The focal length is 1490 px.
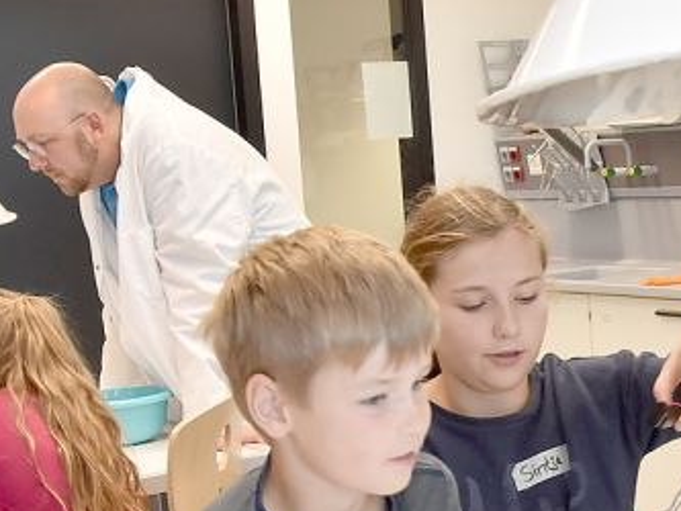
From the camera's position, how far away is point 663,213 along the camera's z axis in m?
5.51

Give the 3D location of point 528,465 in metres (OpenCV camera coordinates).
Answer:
(0.21, 0.24, 1.69)

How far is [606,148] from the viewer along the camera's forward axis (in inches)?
223

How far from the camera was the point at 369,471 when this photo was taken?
4.35 feet

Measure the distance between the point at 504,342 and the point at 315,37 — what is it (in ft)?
16.2

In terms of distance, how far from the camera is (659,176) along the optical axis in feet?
18.0

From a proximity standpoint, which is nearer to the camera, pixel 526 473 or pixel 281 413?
pixel 281 413

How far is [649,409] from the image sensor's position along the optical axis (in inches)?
69.8

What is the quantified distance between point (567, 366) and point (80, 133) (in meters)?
1.94

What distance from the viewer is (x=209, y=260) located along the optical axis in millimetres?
3370

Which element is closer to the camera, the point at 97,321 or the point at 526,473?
the point at 526,473

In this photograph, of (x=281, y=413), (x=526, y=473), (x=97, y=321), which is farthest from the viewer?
(x=97, y=321)

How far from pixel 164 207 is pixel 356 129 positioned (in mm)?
3100

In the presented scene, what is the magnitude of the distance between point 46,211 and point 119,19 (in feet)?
2.44

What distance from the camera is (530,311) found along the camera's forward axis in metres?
1.73

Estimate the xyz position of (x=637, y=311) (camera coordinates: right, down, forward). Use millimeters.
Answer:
(961, 181, 4790)

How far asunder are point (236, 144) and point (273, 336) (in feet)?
7.16

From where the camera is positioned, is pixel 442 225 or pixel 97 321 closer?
pixel 442 225

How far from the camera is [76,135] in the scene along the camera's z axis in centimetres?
351

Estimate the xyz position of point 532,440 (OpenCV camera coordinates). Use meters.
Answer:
(0.22, 0.21, 1.70)

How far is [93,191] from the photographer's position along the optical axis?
11.9 ft

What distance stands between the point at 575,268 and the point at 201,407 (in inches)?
110

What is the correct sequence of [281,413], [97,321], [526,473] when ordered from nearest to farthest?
[281,413] → [526,473] → [97,321]
